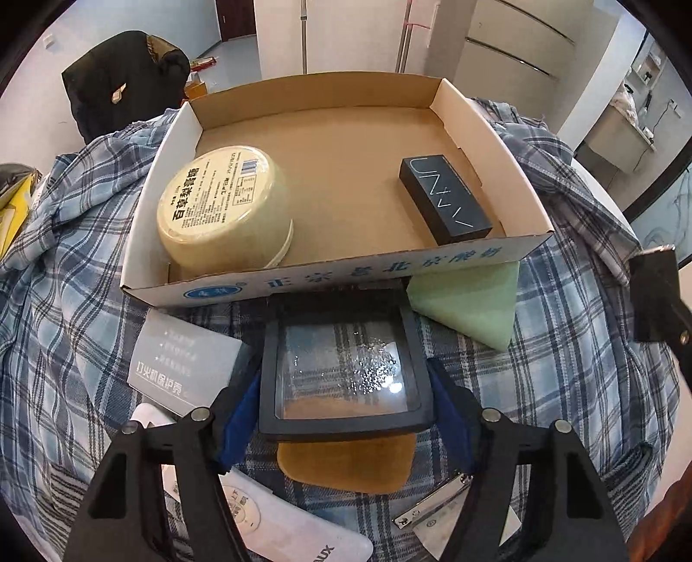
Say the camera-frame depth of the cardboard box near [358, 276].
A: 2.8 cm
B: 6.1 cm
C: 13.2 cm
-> C
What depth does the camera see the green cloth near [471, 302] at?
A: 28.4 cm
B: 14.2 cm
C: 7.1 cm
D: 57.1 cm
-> B
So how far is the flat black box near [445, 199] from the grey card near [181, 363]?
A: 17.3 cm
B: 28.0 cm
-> A
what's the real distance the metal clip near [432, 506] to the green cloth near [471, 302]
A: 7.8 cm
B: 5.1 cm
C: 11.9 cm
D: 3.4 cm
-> C
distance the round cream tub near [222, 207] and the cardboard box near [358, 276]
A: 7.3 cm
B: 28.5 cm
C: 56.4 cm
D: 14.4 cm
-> A
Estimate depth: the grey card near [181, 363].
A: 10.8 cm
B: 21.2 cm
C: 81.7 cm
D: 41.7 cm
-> A
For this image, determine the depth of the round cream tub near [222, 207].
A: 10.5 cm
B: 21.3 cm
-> A
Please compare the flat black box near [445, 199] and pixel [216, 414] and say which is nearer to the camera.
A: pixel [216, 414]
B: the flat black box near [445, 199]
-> A
